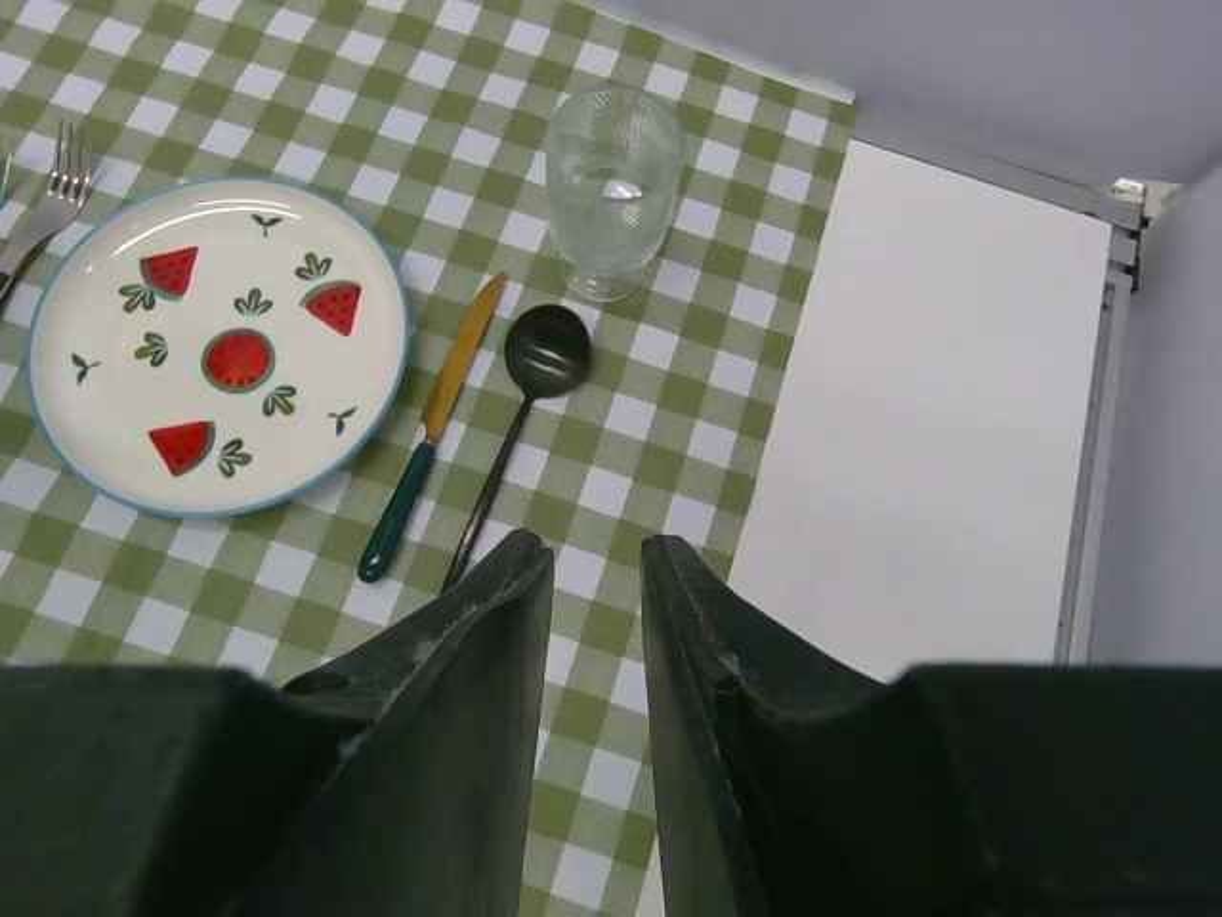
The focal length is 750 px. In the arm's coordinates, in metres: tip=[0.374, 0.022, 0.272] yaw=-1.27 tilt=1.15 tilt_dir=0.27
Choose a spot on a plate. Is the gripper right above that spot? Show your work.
Plate: at (218, 354)
Spot straight below the gripper: (562, 625)
Offset right in the picture ≈ -0.199 m
Offset up in the picture ≈ 0.147 m
Picture right, in the arm's axes = (cos(yaw), sin(yaw)) = (cos(-1.27), sin(-1.27)) = (0.296, -0.955)
Picture up, in the arm's axes = (-sin(yaw), cos(yaw)) = (0.955, 0.296)
Move = offset right * picture right + offset up * picture up = -0.199 * (0.296, -0.955) + 0.147 * (0.955, 0.296) = (0.081, 0.234) m
New position = tip + move = (0.374, 0.022) + (0.081, 0.234) = (0.455, 0.256) m
Distance to move = sqrt(0.081^2 + 0.234^2) = 0.248 m
Lined up (within 0.02 m)? 0.248 >= 0.02, so no
